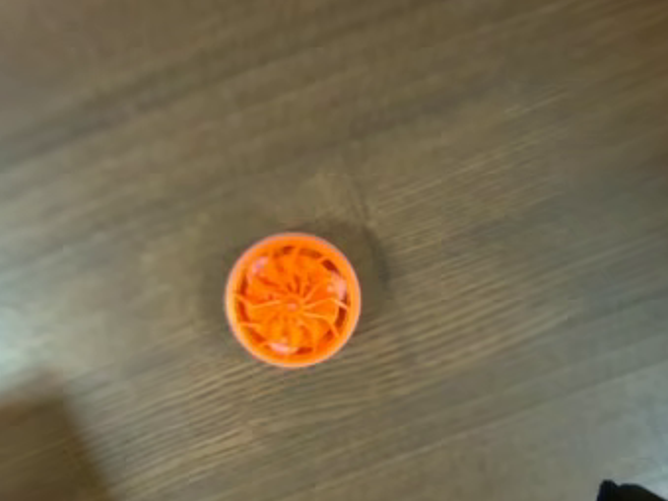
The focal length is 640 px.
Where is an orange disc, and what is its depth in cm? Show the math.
Position in the image: (290, 298)
Edge pixels: (225, 299), (359, 299)
Size in the image = 359 - 225 = 134 px
Real size ≈ 5.2 cm
Distance = focal length * real size / size in the image = 640 * 5.2 / 134 = 24.8 cm
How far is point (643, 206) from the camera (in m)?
0.269
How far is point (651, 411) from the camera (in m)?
0.274
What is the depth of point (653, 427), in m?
0.274
